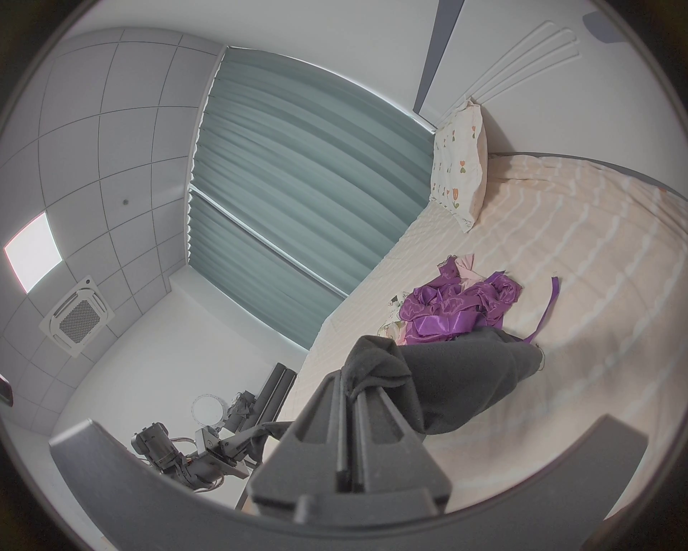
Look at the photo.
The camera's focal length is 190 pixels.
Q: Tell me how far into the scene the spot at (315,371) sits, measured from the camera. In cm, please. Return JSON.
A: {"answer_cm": 119.6}
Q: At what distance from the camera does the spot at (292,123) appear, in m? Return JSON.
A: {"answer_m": 1.317}
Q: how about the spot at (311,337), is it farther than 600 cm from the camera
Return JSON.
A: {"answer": false}
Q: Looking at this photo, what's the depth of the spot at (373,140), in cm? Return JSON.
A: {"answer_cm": 127.9}
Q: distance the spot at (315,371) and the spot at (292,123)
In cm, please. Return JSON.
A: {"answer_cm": 201.4}
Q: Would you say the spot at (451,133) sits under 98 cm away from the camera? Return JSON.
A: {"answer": true}
